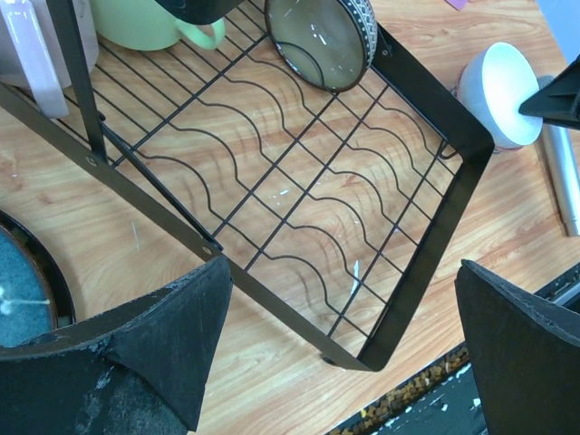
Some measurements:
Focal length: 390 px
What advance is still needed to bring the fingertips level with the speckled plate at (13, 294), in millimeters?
27 millimeters or so.
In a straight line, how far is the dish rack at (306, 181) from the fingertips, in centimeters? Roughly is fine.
Estimated at 25 centimeters.
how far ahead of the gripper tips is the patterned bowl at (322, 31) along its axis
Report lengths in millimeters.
Estimated 295 millimeters.
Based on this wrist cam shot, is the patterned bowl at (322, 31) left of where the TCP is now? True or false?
True.
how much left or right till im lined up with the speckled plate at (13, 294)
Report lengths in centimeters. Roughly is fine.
Around 19 centimeters to the left.
